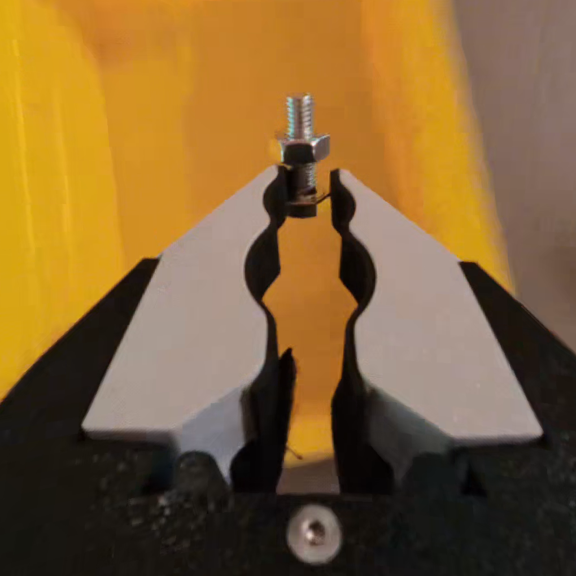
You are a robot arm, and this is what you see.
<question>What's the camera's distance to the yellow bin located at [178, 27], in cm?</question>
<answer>30 cm</answer>
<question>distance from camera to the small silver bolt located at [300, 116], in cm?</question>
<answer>13 cm</answer>
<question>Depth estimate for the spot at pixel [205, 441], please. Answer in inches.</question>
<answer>3 in</answer>
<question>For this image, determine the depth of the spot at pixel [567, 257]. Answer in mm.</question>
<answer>270 mm</answer>
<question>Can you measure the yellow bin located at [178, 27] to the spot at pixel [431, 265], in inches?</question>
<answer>11 in</answer>
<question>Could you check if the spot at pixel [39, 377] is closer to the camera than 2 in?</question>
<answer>nope</answer>
